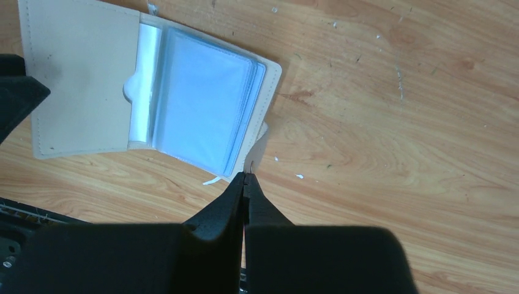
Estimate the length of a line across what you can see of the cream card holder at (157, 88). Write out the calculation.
Actual size: about 10.1 cm
Opposite edges: (136, 148), (152, 16)
Size in pixels = sqrt((152 - 136)^2 + (148 - 16)^2) = 133 px
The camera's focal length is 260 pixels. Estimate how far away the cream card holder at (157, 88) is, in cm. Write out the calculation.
Depth = focal length * actual size / size in pixels = 260 * 10.1 / 133 = 19.7 cm
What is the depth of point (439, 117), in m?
0.192
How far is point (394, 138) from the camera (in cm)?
20.3
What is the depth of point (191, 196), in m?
0.248
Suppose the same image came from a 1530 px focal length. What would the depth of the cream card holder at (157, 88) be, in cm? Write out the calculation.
Depth = focal length * actual size / size in pixels = 1530 * 10.1 / 133 = 116.2 cm
